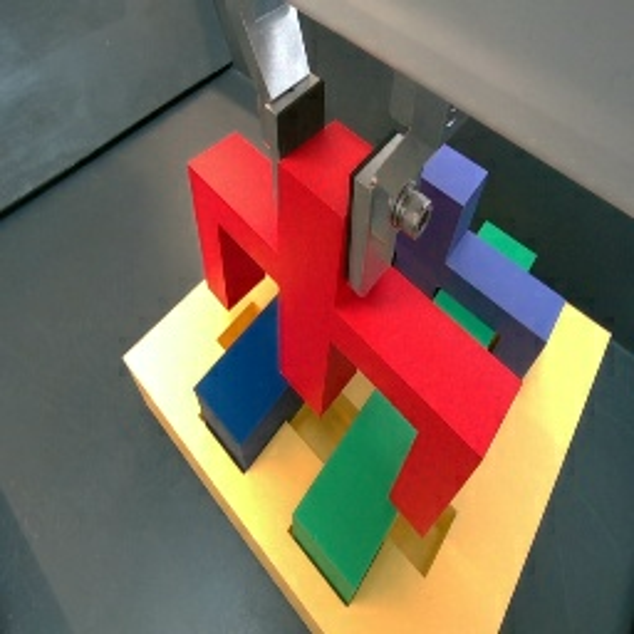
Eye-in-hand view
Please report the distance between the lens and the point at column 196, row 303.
10 inches
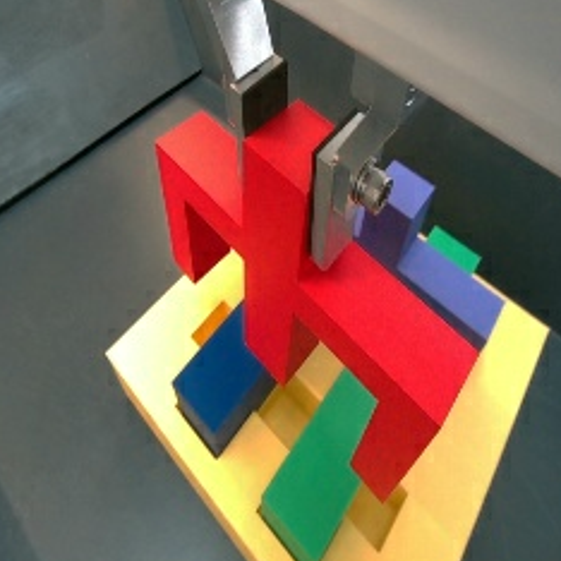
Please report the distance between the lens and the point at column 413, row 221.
9 inches
